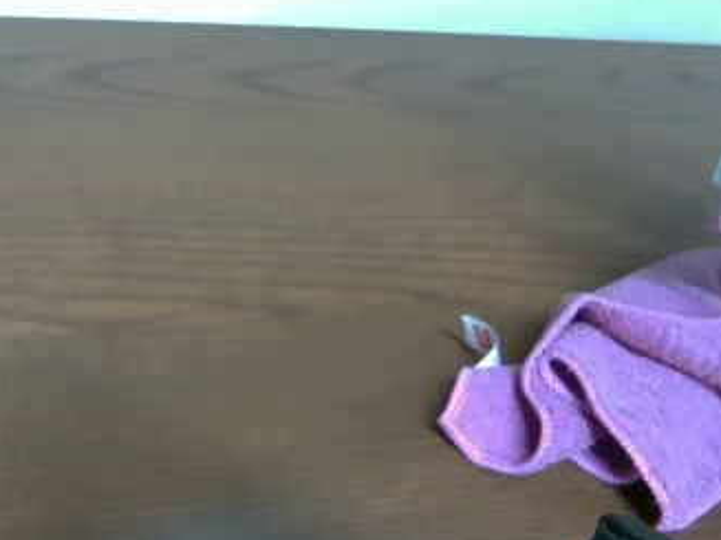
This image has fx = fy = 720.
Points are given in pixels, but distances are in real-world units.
The spot at pixel <45, 479> and the spot at pixel <662, 170> are 47 centimetres apart.
The nearer to the camera, of the spot at pixel <397, 40> and the spot at pixel <464, 481>, is the spot at pixel <464, 481>.
As the crow flies, the spot at pixel <316, 446> to the spot at pixel <126, 7> is 44 centimetres.
The spot at pixel <316, 446> sits 29 centimetres from the camera.
Ranking the spot at pixel <45, 479> and the spot at pixel <126, 7> by depth, the farther comes out as the spot at pixel <126, 7>.
The distance from the camera to the spot at pixel <662, 170> is 55 centimetres.
Measured from the camera, the spot at pixel <102, 446> is 26 centimetres away.
The 3D distance between the spot at pixel <102, 446> and the spot at pixel <464, 481> comes to 14 centimetres.
